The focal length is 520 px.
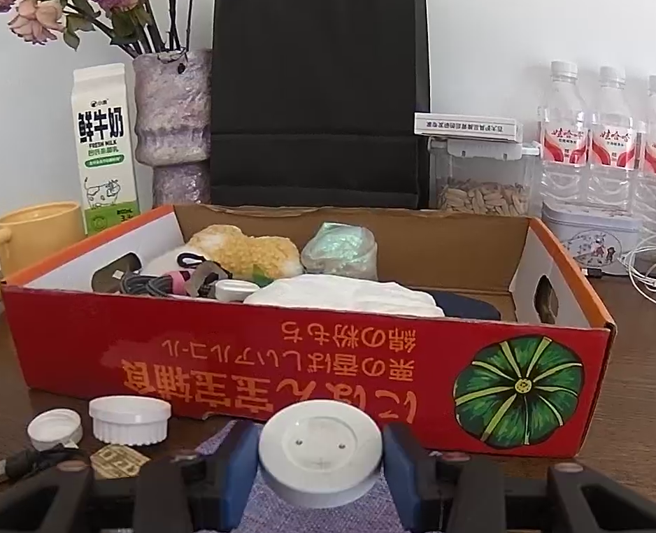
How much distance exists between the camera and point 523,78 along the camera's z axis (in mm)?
588

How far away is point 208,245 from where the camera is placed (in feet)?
1.30

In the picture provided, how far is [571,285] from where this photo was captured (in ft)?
0.88

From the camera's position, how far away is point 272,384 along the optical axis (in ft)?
0.79

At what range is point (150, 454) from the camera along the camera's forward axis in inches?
9.04

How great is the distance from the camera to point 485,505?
7.4 cm

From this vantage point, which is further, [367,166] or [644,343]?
[367,166]

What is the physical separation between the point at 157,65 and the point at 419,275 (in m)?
0.42

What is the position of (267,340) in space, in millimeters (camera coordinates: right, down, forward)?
(-27, 33, 233)

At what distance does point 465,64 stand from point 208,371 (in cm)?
52.6

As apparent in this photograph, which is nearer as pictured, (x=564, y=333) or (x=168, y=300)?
(x=564, y=333)

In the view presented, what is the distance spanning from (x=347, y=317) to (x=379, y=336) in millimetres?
16

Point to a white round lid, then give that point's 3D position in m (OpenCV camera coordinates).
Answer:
[320, 458], at (-0.002, 0.049, 0.127)

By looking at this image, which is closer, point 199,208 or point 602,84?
point 199,208

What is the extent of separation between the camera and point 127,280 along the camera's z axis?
1.086 ft

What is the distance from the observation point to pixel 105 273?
36.3 cm

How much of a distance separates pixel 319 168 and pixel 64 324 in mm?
383

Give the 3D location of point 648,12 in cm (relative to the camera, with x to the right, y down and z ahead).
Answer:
(40.1, -33.0, 50.7)
